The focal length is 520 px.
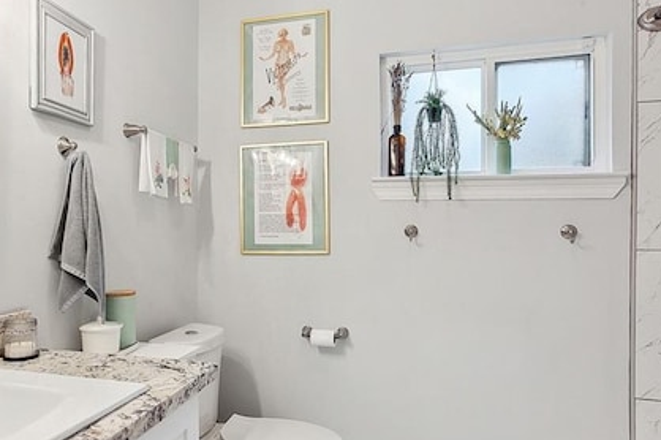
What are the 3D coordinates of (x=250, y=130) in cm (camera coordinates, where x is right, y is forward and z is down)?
(-37, 232, -40)

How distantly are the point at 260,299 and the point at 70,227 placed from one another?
106 centimetres

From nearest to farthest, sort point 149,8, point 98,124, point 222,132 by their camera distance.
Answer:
point 98,124 → point 149,8 → point 222,132

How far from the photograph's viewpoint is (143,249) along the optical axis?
1.87m

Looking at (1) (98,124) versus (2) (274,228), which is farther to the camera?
(2) (274,228)

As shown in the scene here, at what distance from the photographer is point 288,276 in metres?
2.27

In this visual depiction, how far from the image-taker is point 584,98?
2.22 m

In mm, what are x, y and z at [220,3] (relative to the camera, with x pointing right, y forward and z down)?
(-516, 2373, -1001)

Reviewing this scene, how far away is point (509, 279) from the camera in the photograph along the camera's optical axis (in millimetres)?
2122

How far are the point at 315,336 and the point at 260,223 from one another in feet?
1.81

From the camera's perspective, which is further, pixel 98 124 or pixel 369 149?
pixel 369 149

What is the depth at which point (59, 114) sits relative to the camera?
1413 mm

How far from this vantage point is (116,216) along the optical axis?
1.70 metres

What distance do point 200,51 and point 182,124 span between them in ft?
1.38

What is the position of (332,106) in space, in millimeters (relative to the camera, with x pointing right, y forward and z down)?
(2, 2254, -486)

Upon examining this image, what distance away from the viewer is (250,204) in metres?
2.30

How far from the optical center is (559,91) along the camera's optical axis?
2.23m

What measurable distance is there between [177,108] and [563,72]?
1.59 meters

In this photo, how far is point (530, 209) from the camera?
2108mm

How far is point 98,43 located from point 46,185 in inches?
22.1

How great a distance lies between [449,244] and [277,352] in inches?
34.2

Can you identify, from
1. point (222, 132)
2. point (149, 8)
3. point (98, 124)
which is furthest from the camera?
point (222, 132)
